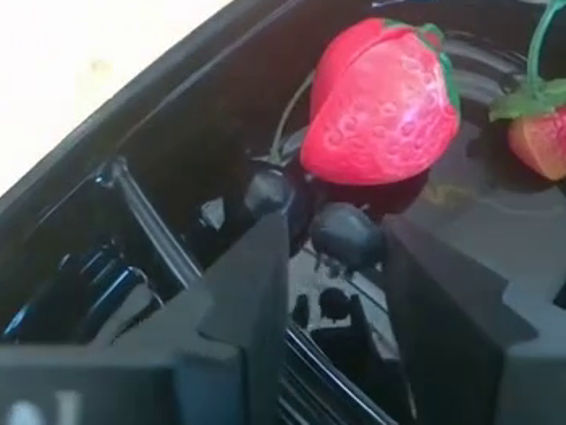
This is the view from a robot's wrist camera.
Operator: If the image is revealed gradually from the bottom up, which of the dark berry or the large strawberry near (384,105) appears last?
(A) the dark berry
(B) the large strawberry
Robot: (B)
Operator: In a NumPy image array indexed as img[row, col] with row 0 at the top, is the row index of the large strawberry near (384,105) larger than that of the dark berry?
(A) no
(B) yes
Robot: (A)
